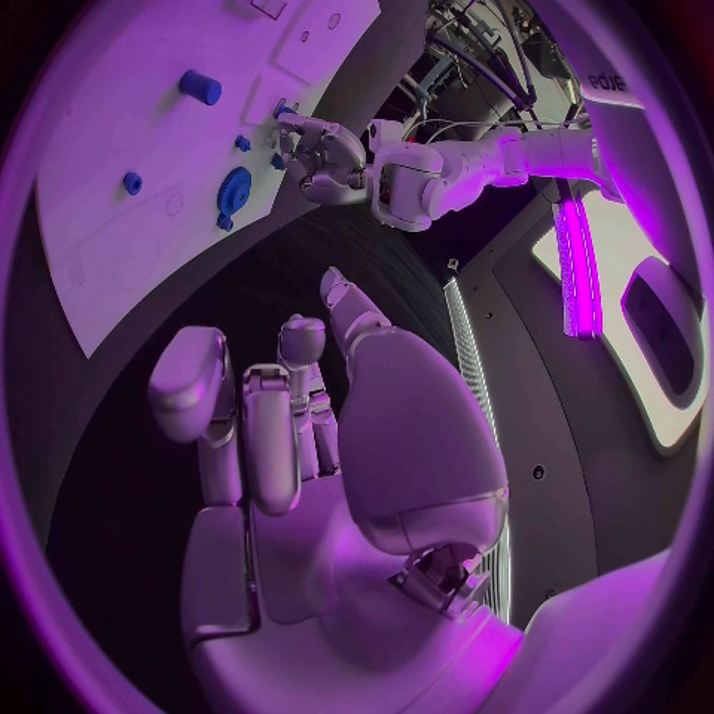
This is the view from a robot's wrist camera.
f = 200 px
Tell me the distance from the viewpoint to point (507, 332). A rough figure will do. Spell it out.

Five feet.

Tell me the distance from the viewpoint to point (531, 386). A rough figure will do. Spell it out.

Four feet.

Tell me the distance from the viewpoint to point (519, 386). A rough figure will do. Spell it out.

Four feet.

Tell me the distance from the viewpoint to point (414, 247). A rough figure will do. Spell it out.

Nine feet.

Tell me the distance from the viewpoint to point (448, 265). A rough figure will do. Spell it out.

Nine feet.

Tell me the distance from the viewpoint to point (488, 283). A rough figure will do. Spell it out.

Seven feet.

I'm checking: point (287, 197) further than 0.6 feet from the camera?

Yep.

